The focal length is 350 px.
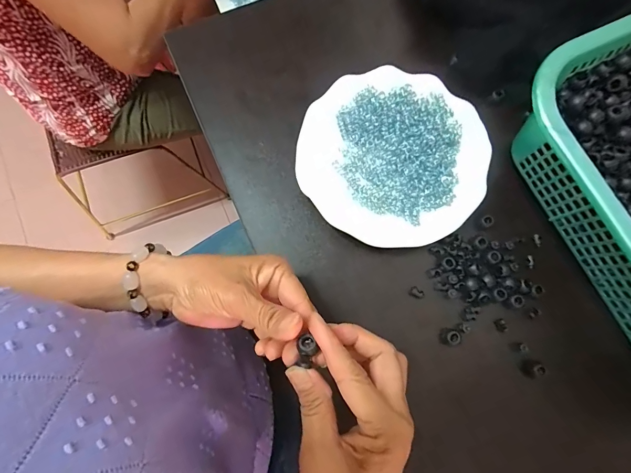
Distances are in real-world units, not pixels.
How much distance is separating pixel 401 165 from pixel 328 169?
74 mm

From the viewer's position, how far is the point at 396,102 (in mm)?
352

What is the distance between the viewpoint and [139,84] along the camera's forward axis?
0.698m

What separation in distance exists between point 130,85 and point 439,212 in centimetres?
65.6

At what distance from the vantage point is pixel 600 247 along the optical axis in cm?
29.7

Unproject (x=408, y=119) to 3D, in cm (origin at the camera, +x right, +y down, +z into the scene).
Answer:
(9.4, -11.8, 34.9)

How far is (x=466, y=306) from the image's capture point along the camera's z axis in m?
0.334

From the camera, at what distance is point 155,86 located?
0.704 meters

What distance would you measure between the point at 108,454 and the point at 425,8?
0.493m

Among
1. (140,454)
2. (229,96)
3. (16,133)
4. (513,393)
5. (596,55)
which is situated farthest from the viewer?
(16,133)

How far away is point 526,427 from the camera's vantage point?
17.29 inches

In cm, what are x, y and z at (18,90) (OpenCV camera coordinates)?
(-52.0, -25.5, 60.4)

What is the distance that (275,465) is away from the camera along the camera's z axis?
1.431 feet

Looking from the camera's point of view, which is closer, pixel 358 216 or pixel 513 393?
pixel 358 216

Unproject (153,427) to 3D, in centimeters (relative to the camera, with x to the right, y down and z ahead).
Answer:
(-9.5, 11.2, 20.2)

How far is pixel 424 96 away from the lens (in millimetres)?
355

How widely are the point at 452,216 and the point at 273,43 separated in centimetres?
27.0

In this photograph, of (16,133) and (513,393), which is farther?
(16,133)

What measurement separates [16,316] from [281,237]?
21.0 centimetres

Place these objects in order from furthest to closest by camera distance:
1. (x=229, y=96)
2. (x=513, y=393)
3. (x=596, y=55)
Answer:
(x=513, y=393) → (x=229, y=96) → (x=596, y=55)

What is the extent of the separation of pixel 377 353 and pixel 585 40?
0.994 feet

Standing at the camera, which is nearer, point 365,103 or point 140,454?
point 140,454

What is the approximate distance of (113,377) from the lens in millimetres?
202
